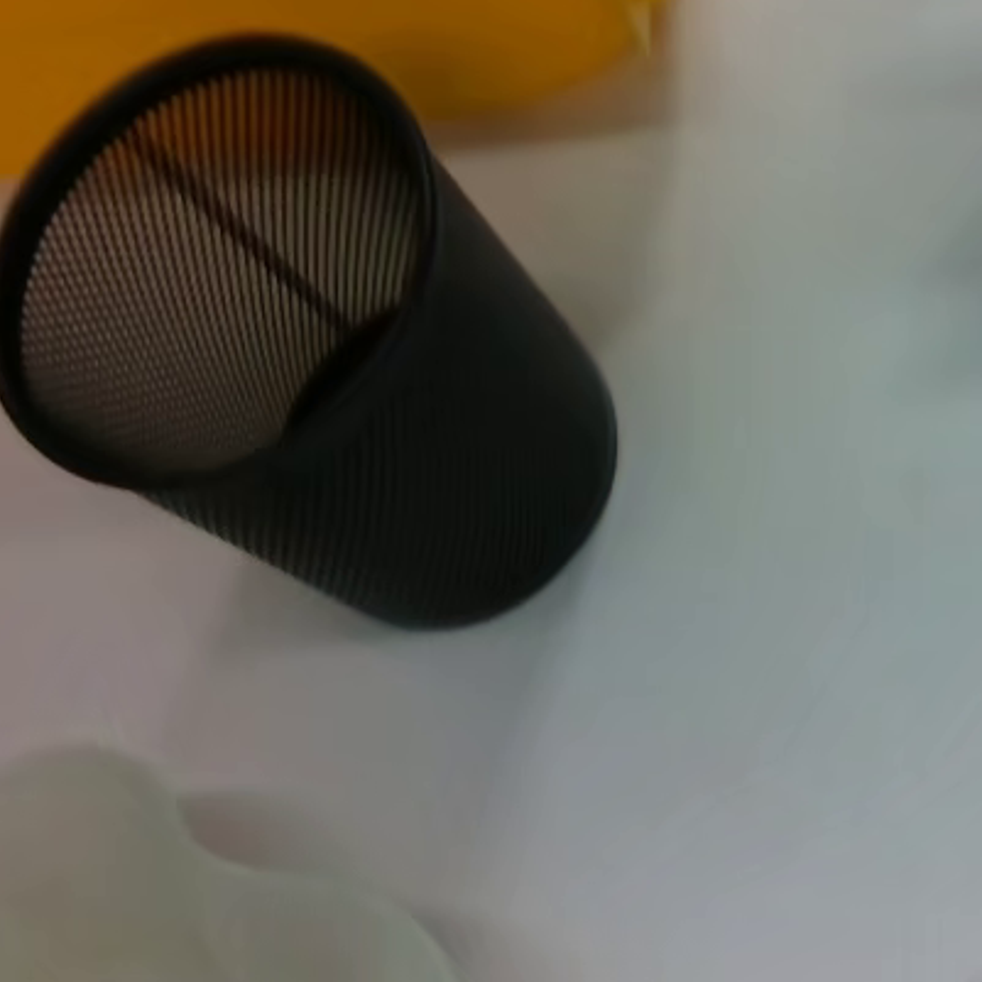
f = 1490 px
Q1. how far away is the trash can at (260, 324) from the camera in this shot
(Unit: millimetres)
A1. Its depth is about 322 millimetres.

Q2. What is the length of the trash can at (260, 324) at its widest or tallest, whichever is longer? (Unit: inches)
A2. 4.9 inches, roughly.

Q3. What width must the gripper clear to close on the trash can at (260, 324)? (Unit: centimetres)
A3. Looks like 7.4 centimetres.

